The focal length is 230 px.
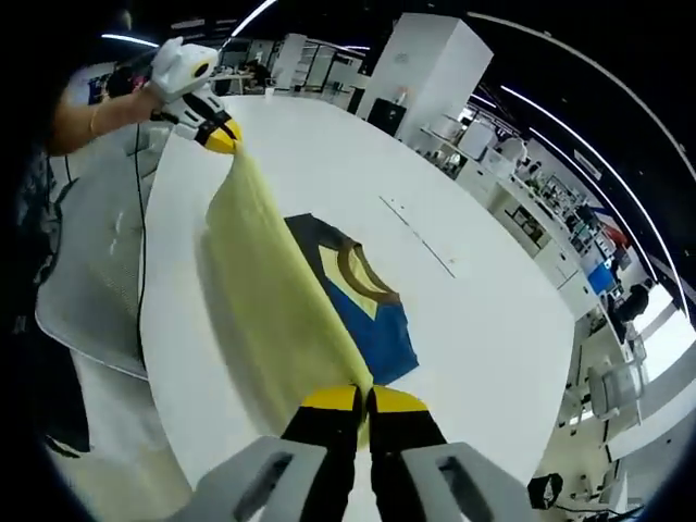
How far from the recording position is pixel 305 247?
37.4cm

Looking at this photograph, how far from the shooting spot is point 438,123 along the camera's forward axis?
2090 millimetres

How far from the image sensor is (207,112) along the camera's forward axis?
190mm

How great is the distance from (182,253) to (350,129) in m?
1.059

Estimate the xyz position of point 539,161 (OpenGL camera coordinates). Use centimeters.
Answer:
(508.5, 331.4, -437.0)

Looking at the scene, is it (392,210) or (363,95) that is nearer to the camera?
(392,210)

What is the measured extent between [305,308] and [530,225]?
200.61 inches

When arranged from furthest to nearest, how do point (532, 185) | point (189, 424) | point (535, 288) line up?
point (532, 185) → point (535, 288) → point (189, 424)

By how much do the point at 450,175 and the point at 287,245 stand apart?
272.9cm

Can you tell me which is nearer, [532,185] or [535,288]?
[535,288]

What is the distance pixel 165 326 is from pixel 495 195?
8.887 feet

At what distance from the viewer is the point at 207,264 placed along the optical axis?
0.288m

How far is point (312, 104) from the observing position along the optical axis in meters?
1.280

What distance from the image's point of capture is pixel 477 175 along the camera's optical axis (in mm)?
1953

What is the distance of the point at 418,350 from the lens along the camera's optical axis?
32.9 cm

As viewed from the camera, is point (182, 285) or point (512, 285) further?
point (512, 285)

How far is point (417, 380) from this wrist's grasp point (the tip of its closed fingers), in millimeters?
203

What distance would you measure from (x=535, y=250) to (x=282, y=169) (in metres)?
4.440

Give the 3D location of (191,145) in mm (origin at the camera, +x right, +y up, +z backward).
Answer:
(-531, 421, -486)

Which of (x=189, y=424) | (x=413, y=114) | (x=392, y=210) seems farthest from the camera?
(x=413, y=114)

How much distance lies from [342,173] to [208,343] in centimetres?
55.7

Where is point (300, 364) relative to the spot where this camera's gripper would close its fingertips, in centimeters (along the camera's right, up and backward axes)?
(-5.8, -1.2, -3.9)

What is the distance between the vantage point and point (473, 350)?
0.366 m

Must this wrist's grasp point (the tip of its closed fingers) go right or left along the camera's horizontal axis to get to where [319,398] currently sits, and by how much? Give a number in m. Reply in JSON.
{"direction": "left", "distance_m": 0.031}

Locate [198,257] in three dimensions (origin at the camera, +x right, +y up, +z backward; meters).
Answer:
(-0.249, 0.033, -0.289)

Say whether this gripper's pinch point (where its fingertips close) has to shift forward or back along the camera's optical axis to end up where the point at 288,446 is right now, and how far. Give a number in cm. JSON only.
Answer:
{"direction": "back", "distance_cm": 7.1}

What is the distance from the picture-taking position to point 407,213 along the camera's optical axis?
585 mm
